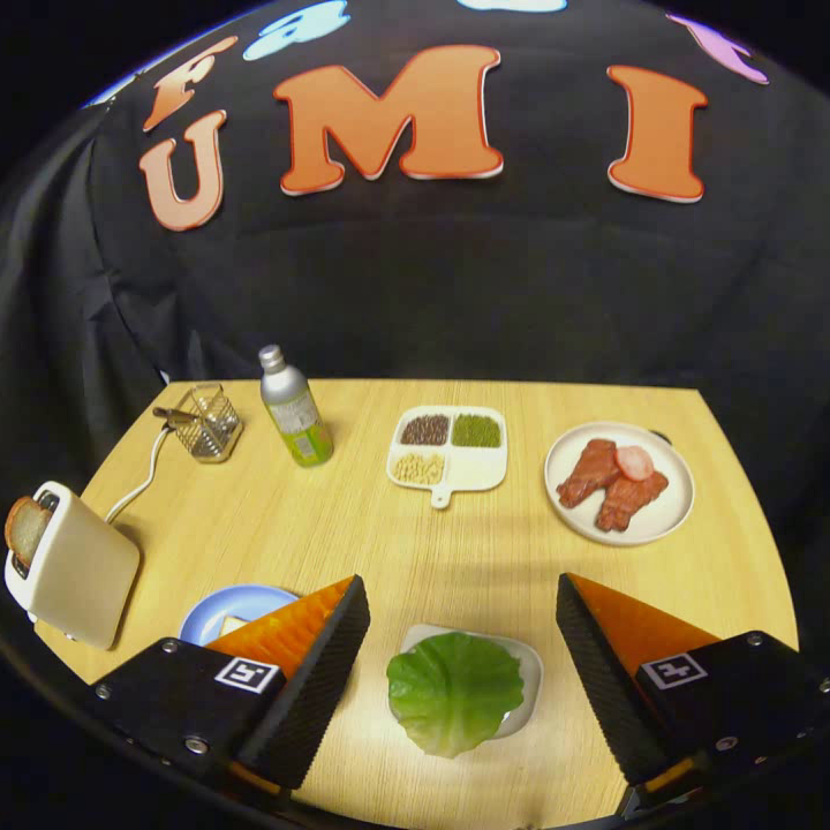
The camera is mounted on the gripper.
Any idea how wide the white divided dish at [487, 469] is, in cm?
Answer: 16.2 centimeters
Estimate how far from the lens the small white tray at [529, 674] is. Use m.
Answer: 0.279 meters
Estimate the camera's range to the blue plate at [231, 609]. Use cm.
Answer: 31.4 centimeters
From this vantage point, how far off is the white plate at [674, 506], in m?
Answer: 0.409 meters
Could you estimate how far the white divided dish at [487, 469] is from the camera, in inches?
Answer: 19.2 inches
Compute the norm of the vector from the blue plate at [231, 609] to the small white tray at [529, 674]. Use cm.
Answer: 32.2 centimeters
